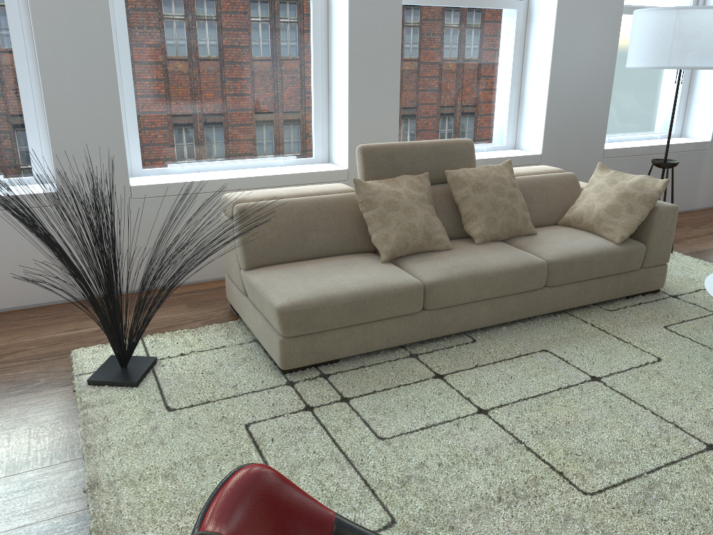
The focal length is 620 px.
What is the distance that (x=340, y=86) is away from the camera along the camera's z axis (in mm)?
4241

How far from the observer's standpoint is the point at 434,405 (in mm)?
2634

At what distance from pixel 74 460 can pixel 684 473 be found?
2227 millimetres

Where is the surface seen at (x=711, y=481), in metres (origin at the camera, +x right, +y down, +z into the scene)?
(1.25, 0.75, 2.17)

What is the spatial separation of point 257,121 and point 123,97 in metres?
0.88

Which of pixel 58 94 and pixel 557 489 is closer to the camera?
pixel 557 489

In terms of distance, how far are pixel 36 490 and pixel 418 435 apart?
138cm

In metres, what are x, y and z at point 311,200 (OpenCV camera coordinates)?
(-0.25, -0.36, 3.37)

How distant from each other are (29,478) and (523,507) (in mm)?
1725

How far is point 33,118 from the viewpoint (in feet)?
12.0

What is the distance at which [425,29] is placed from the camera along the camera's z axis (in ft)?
15.2

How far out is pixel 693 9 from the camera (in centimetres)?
378

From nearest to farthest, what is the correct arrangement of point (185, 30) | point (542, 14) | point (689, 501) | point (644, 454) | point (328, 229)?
point (689, 501), point (644, 454), point (328, 229), point (185, 30), point (542, 14)

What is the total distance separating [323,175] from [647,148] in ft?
10.4

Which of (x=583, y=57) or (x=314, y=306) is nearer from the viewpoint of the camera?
(x=314, y=306)

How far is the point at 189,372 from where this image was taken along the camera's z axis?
9.51 feet

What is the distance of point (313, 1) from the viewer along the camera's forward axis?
4186 mm

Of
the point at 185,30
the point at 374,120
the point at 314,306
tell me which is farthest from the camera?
the point at 374,120

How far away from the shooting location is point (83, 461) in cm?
229

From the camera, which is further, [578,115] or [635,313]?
[578,115]

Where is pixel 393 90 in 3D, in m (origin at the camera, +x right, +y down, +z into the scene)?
(0.26, -1.23, 4.28)

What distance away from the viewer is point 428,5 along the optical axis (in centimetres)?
457

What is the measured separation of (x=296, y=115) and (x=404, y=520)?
3.11m
